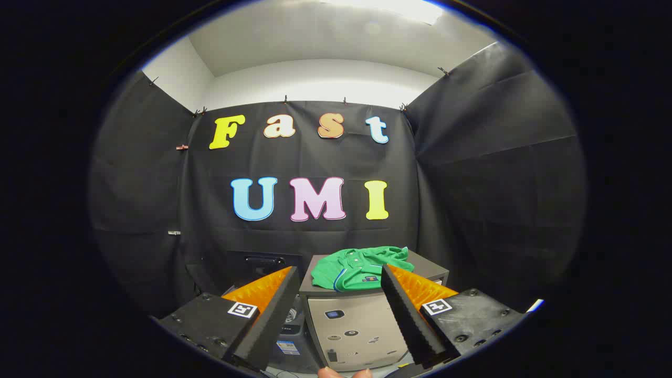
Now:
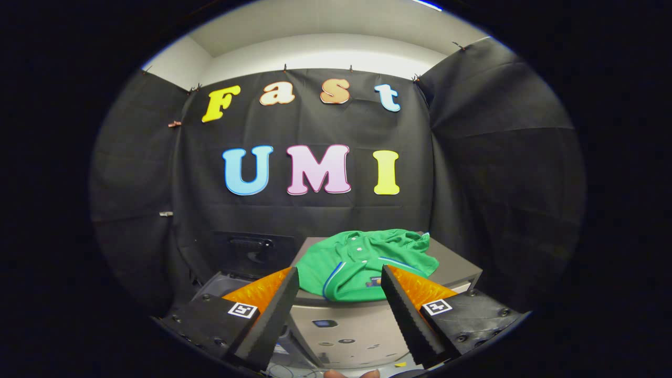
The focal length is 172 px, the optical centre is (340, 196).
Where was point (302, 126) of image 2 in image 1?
[302, 160]
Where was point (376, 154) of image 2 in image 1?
[367, 184]
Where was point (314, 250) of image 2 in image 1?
[322, 262]
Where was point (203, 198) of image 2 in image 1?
[211, 220]
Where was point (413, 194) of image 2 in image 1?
[401, 218]
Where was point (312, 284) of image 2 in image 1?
[325, 282]
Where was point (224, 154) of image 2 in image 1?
[232, 183]
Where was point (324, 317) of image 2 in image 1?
[334, 308]
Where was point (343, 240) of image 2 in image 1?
[342, 255]
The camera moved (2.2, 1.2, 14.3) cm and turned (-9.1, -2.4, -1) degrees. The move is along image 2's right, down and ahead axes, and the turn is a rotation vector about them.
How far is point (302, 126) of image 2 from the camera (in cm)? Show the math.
Same point in image 1: (302, 160)
Lens distortion: too large to triangulate
Depth by eye ≈ 89.5 cm
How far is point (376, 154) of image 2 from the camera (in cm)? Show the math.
Same point in image 1: (367, 184)
Lens distortion: too large to triangulate
Depth by eye ≈ 95.2 cm
